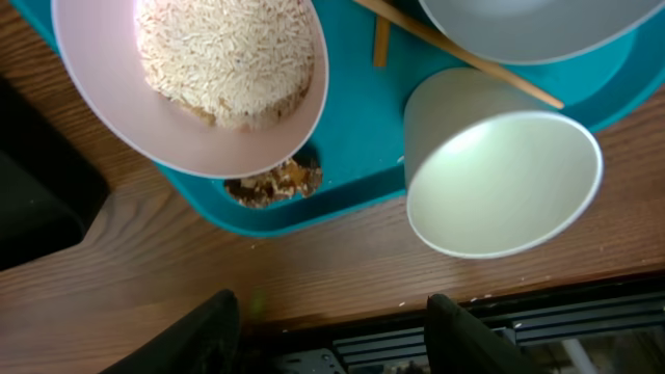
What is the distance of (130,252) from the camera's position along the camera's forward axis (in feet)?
0.996

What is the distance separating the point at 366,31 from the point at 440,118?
0.238ft

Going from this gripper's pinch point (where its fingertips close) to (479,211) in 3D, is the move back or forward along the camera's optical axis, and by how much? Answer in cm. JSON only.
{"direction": "forward", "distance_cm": 6.9}

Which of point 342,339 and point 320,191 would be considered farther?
point 342,339

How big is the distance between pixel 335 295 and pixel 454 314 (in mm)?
264

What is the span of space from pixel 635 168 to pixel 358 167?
0.625 ft

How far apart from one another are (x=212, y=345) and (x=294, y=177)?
15.6cm

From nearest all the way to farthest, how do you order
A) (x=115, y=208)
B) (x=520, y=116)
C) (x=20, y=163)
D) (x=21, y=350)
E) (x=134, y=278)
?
(x=520, y=116) → (x=20, y=163) → (x=115, y=208) → (x=134, y=278) → (x=21, y=350)

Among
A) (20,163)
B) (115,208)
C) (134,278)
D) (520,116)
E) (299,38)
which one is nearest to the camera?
(520,116)

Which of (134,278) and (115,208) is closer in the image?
(115,208)

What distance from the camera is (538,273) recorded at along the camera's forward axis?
0.298m

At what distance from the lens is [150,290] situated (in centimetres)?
33.6

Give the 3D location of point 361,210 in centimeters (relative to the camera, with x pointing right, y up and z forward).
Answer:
(2.1, -1.7, 26.2)

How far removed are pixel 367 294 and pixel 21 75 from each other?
30.9cm

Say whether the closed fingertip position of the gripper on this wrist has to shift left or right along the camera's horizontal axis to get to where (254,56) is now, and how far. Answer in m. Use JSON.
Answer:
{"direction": "left", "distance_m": 0.040}

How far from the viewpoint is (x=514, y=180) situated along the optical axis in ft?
0.513

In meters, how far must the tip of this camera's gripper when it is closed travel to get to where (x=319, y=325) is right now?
0.291

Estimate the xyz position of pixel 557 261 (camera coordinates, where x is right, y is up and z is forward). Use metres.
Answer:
(0.193, -0.063, 0.288)

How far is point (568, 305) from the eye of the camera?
0.302 metres

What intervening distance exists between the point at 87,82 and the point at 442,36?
6.89 inches

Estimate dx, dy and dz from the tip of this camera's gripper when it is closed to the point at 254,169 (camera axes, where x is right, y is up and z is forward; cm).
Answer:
(-4.3, 4.4, 9.0)

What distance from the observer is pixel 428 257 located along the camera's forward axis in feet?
0.957

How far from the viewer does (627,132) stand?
214 millimetres

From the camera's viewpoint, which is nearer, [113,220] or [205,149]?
[205,149]

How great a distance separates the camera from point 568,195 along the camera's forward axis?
141 millimetres

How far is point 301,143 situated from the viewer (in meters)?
0.172

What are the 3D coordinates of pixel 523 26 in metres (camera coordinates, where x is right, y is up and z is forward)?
(0.091, 0.078, 0.161)
